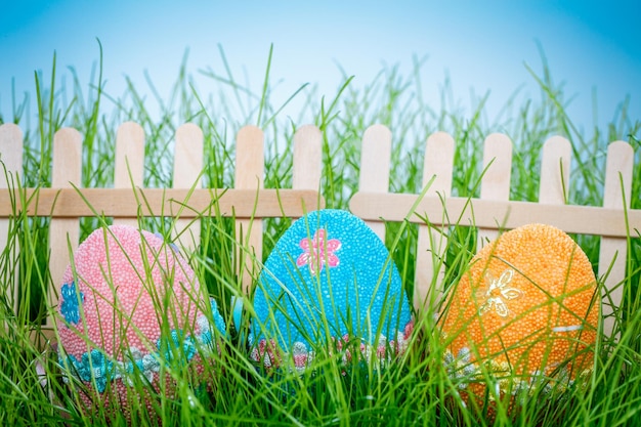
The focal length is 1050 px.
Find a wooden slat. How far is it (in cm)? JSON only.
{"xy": [63, 224], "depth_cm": 41.3}
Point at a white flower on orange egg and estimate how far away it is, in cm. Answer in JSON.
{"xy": [498, 294], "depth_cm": 30.6}
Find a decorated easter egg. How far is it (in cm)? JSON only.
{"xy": [131, 317], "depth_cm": 30.7}
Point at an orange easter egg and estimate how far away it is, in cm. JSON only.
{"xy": [521, 316], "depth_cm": 27.9}
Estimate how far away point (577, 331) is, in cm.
30.2
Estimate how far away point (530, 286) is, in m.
0.304
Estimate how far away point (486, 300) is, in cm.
30.6
